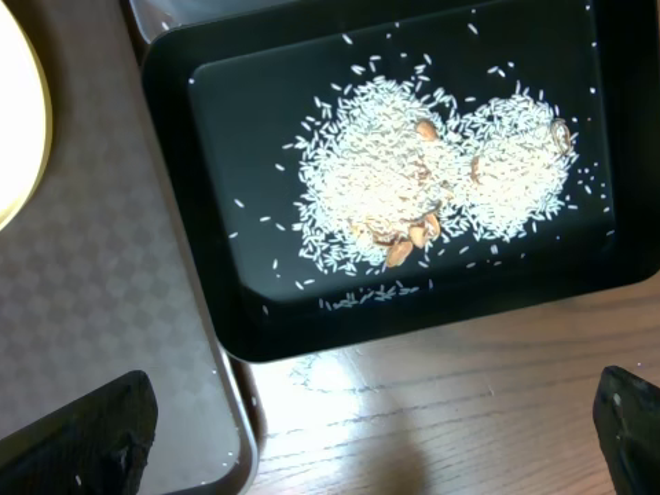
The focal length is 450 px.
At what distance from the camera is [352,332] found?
0.919 ft

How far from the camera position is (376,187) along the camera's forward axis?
0.279 metres

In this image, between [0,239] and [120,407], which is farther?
[0,239]

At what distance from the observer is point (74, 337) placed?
30.9 centimetres

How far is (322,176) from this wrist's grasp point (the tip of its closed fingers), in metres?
0.202

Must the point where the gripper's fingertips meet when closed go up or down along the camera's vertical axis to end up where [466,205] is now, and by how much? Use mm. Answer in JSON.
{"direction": "up", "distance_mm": 61}

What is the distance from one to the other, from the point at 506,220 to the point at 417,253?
0.062 meters

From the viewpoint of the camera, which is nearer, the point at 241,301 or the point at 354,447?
the point at 241,301

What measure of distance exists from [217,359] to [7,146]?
0.183 metres

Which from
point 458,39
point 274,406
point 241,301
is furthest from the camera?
point 274,406

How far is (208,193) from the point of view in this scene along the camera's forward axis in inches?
11.14

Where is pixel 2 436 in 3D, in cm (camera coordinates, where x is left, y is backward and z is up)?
(22.6, -32.7, -13.1)

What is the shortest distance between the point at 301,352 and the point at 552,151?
0.655 feet

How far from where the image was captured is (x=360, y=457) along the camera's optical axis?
322 mm

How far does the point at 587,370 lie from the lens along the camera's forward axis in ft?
0.993

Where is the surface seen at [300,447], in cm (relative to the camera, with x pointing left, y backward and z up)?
(2.0, -32.3, -14.4)

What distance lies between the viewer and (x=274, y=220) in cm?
28.7

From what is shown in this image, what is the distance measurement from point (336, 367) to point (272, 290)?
0.229ft

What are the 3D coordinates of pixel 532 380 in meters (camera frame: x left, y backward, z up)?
(-0.144, -0.305, -0.094)

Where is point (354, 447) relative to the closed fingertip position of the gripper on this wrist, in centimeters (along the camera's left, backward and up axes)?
(-1.0, -22.6, -11.0)

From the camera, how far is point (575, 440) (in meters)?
0.314

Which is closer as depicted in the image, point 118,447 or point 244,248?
point 118,447

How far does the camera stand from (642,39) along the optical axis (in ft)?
0.755

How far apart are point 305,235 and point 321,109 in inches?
3.10

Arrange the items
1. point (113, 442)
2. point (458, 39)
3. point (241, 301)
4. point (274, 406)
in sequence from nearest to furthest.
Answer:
point (113, 442) < point (458, 39) < point (241, 301) < point (274, 406)

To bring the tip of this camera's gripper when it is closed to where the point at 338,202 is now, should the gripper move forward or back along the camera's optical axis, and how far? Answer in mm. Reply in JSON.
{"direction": "forward", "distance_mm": 188}

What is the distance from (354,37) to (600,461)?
1.132 feet
